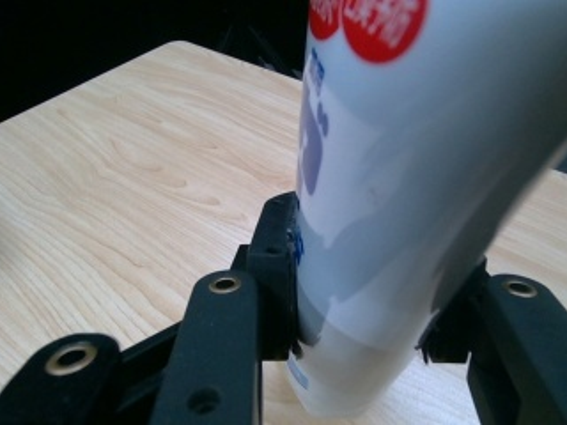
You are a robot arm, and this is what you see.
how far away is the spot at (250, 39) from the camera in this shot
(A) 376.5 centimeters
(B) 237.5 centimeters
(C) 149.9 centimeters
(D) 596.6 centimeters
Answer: C
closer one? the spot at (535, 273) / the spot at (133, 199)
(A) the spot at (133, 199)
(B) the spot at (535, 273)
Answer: B
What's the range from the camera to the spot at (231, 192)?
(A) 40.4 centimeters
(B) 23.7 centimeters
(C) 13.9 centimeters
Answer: A
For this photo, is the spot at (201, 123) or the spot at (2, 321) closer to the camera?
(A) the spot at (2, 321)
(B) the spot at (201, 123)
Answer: A
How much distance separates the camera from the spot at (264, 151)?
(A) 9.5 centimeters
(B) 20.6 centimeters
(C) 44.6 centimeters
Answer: C
